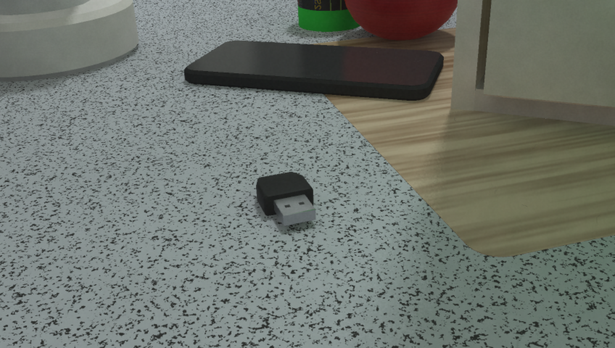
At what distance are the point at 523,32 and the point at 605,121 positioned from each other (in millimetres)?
59

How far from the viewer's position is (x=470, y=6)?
0.304m

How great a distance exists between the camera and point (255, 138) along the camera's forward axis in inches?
11.98

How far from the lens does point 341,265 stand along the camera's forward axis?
0.689ft

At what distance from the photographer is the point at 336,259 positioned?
213 millimetres

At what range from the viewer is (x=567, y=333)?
0.582 feet

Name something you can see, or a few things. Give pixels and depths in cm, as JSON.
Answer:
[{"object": "phone", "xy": [320, 69], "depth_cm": 36.7}]

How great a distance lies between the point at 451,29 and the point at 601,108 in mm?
184

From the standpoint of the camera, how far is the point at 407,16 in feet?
1.346

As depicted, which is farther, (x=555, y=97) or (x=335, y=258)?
(x=555, y=97)

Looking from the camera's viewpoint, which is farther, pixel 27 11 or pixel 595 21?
pixel 27 11

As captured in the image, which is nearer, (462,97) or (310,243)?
(310,243)

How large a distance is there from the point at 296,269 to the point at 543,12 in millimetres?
162

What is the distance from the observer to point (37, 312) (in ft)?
0.636

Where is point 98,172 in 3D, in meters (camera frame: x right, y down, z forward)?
(-0.089, 0.000, 0.278)

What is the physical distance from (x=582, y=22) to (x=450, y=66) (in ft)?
0.385

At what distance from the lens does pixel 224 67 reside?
0.377m

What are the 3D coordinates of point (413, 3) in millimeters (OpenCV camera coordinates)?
(66, -105, 405)
